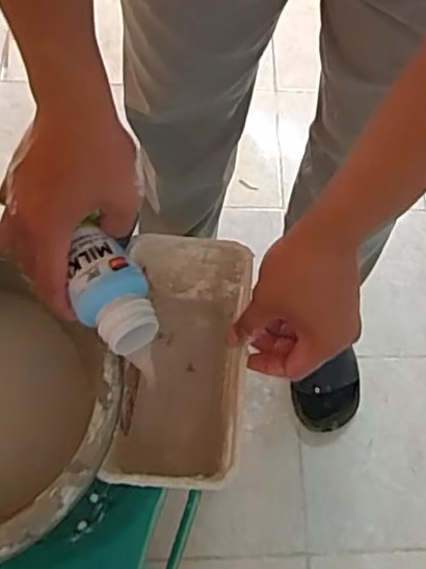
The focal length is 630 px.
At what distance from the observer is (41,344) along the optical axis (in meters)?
0.60

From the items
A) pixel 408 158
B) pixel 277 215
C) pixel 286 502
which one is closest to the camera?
pixel 408 158

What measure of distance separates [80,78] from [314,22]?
1.17 m

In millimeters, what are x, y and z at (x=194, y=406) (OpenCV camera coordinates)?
(-16, 115, 645)

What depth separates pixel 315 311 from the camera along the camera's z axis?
1.483 feet

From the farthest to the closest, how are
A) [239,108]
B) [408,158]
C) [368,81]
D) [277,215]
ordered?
[277,215] > [239,108] > [368,81] > [408,158]

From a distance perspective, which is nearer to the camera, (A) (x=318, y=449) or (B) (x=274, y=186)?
(A) (x=318, y=449)

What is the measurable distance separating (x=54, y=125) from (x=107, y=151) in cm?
3.9

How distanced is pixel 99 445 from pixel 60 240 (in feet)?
0.49

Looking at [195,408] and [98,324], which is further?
[195,408]

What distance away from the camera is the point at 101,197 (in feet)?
1.43

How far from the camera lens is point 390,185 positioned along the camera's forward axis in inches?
15.63

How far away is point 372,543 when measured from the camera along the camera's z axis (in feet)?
3.44

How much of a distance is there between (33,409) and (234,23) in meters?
0.42

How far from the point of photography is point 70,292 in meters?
0.46

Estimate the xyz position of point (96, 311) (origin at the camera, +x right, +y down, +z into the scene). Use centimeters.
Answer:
(-7.8, 1.6, 44.4)

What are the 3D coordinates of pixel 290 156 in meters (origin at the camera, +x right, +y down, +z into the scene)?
(0.168, -0.278, 1.341)

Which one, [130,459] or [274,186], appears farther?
[274,186]

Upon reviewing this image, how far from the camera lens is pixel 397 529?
1.05 meters

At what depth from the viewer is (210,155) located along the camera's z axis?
2.908 ft

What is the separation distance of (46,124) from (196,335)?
1.007 feet

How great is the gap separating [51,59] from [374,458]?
889 millimetres

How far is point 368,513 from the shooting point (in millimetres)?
1062
